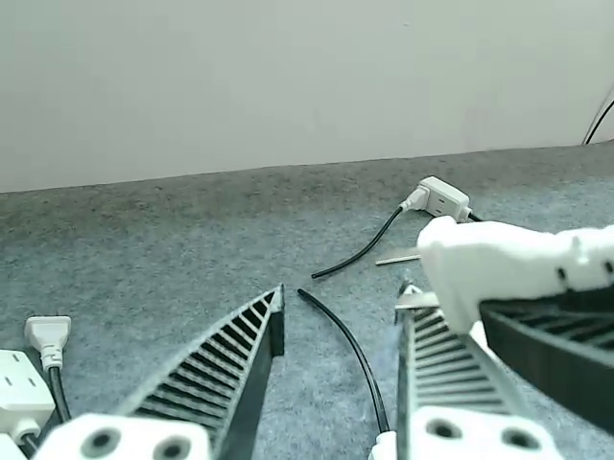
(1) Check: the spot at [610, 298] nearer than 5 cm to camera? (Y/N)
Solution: N.
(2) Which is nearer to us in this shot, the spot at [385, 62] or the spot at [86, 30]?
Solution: spot at [86, 30]
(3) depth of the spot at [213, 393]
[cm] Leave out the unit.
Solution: 9.1
